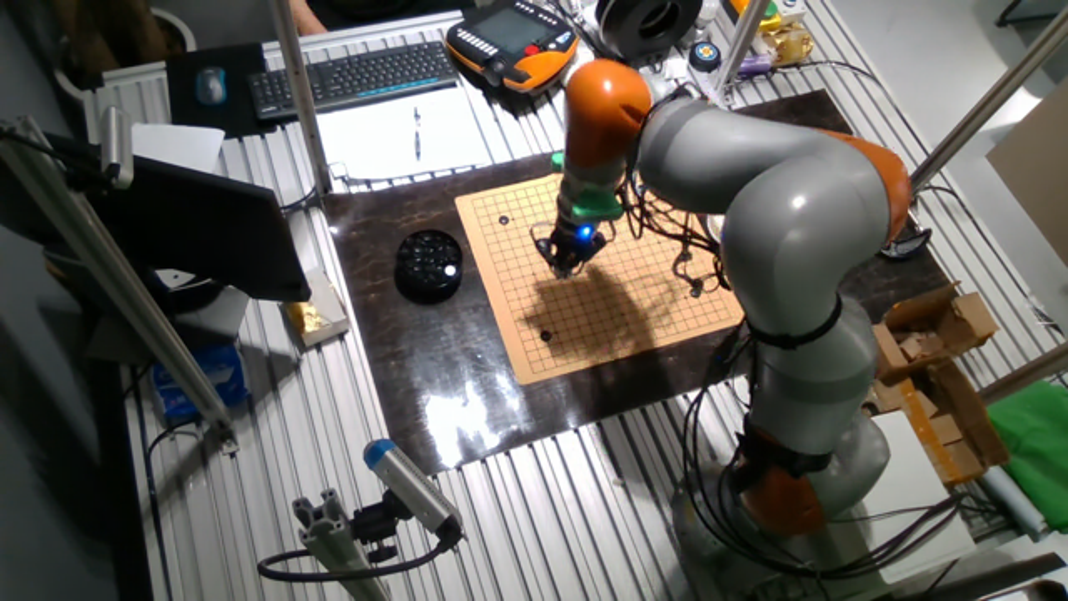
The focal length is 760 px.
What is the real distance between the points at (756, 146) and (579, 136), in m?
0.30
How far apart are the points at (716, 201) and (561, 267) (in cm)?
48.9
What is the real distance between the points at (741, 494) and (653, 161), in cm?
44.5
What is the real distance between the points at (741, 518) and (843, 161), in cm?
48.4
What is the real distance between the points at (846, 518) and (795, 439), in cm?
14.6
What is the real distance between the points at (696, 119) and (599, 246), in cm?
45.6
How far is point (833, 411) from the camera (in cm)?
88.9
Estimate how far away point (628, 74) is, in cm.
105.6
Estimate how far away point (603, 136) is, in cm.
107.5
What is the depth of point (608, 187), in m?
1.18
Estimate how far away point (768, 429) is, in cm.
93.7
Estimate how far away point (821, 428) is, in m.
0.90
